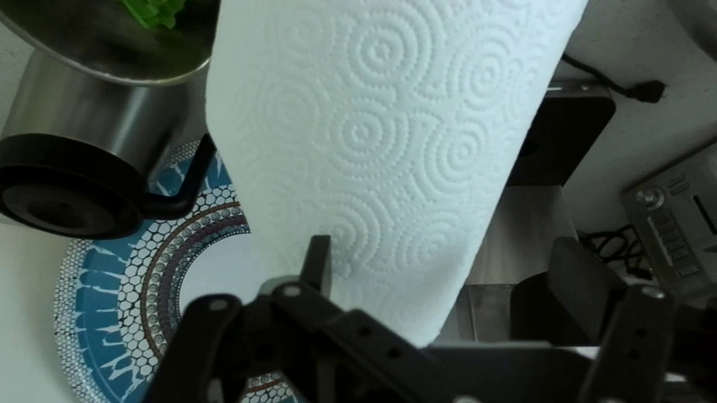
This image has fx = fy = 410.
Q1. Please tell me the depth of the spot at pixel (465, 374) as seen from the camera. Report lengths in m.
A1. 0.086 metres

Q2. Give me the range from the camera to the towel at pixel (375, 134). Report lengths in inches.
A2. 5.6 inches

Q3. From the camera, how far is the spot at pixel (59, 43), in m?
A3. 0.332 metres

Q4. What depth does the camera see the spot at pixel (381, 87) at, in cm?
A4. 13.3 centimetres

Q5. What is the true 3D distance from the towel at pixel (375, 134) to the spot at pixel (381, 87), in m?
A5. 0.016 metres

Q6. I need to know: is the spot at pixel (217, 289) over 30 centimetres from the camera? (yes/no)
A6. Yes

